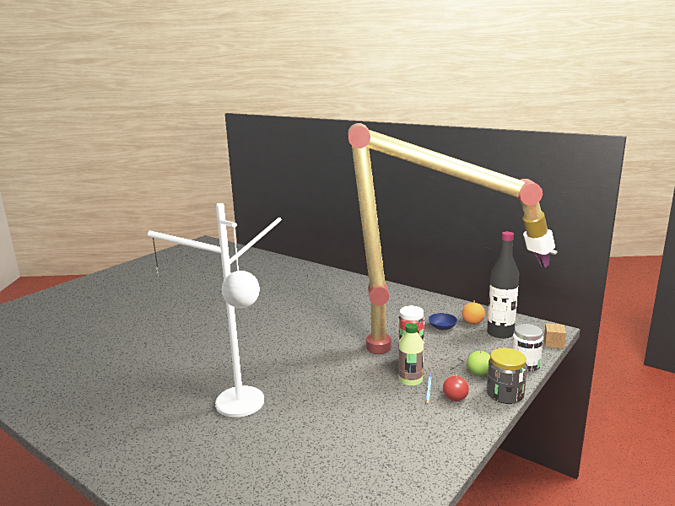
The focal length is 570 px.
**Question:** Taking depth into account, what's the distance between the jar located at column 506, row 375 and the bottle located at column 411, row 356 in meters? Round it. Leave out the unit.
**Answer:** 0.2

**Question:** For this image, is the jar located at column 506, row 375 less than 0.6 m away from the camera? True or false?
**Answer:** False

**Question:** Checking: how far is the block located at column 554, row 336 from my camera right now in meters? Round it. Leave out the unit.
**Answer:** 1.5

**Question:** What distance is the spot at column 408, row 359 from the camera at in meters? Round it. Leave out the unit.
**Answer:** 1.4

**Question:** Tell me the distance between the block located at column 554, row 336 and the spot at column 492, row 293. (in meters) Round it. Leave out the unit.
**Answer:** 0.2

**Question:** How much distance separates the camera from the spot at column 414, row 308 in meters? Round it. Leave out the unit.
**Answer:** 1.5

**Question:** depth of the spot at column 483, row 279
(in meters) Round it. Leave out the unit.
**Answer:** 2.0

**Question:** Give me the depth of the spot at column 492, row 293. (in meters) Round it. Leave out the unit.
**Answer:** 1.6

